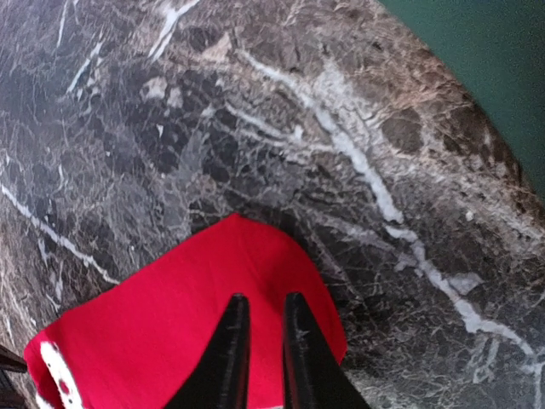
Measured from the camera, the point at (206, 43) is 12 centimetres away.
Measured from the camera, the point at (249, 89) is 11 centimetres away.
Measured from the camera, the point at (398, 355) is 9 centimetres away.
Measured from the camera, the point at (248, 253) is 11 centimetres away.
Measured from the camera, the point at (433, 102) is 9 centimetres away.
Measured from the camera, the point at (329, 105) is 10 centimetres away.
